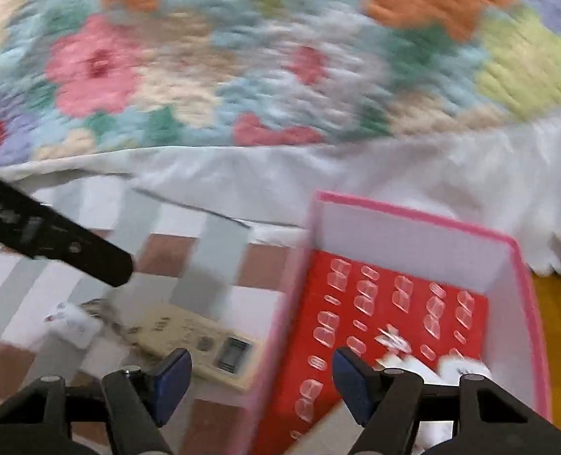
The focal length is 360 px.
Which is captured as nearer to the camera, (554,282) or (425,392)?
(425,392)

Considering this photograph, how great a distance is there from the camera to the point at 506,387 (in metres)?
0.25

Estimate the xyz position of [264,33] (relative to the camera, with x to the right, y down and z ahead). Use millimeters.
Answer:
(-13, -189, 319)

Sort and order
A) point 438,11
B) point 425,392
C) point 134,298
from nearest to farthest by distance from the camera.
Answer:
1. point 425,392
2. point 438,11
3. point 134,298

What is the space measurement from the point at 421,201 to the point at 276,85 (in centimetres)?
20.9

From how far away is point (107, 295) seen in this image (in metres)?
0.39

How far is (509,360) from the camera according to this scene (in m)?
0.26

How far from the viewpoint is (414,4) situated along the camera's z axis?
24.4 cm

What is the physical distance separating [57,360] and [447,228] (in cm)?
41.8

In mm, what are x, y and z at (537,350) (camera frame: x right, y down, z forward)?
(199, 86, 218)

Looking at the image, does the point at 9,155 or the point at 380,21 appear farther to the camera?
the point at 9,155

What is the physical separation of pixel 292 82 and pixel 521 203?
0.28m

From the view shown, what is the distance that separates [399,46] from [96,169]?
426 millimetres

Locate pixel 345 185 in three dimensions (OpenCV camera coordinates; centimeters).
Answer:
(7.3, -4.8, 41.1)

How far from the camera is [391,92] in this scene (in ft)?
1.04

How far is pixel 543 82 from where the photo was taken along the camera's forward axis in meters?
0.29

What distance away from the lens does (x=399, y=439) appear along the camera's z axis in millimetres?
58

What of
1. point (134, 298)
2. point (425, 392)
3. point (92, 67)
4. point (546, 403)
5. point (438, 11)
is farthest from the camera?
point (92, 67)

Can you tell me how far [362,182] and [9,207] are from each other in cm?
36.4

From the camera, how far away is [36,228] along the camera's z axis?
0.365 ft

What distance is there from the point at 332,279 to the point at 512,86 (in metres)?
0.28

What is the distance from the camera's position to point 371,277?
355 millimetres

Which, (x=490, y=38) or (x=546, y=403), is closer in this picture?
(x=546, y=403)
